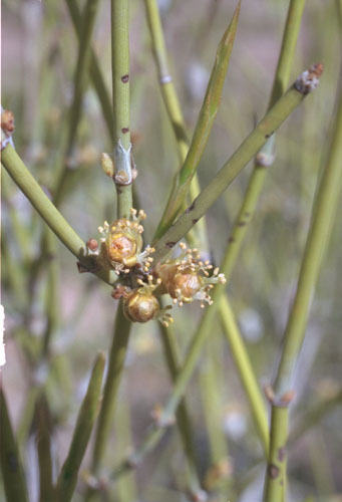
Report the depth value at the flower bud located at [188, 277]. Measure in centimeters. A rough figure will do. 13 cm
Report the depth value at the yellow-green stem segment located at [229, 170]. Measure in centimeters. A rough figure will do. 12 cm
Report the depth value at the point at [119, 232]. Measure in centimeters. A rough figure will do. 13 cm
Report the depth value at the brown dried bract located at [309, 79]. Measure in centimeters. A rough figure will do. 12 cm
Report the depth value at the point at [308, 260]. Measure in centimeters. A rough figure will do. 14 cm
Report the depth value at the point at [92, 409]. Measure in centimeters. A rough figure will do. 14 cm
